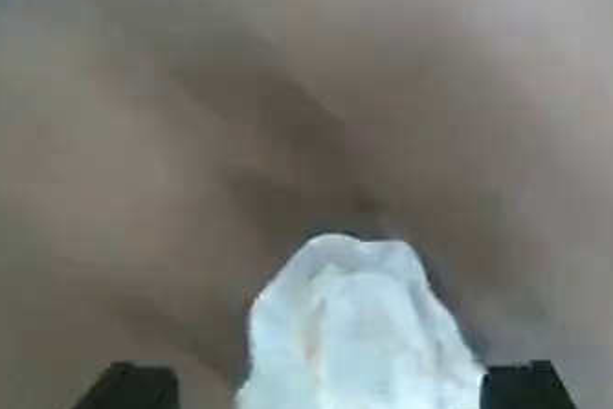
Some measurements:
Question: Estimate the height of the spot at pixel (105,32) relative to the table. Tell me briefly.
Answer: Relative to the table, the height of the spot at pixel (105,32) is 0.0 cm.

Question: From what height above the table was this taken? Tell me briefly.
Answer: The lens's height over the table is 21.3 cm.

